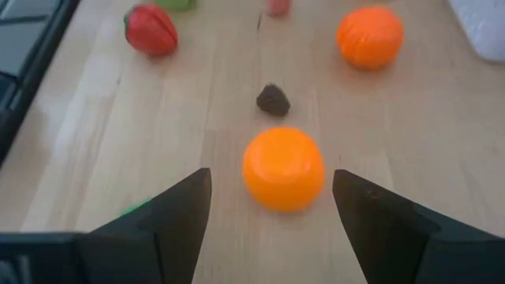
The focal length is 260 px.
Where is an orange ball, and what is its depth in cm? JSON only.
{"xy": [283, 169], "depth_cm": 14.5}
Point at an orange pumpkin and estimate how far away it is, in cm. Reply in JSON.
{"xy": [369, 35], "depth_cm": 19.6}
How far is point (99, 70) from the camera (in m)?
0.264
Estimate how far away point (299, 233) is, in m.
0.172
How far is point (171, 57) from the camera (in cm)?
25.9
